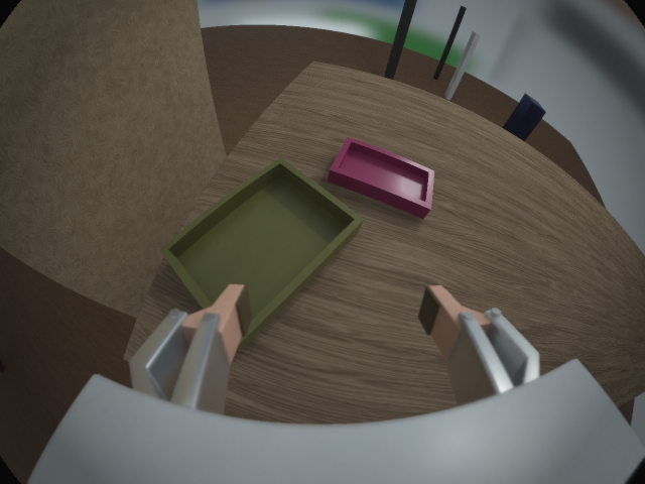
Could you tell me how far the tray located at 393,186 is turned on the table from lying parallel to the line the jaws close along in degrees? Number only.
21
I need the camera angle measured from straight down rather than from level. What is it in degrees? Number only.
28
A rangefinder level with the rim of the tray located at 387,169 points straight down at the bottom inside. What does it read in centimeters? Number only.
1.2
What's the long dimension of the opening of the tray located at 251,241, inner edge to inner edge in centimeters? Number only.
13.9
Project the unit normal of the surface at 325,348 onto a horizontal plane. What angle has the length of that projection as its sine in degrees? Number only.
0
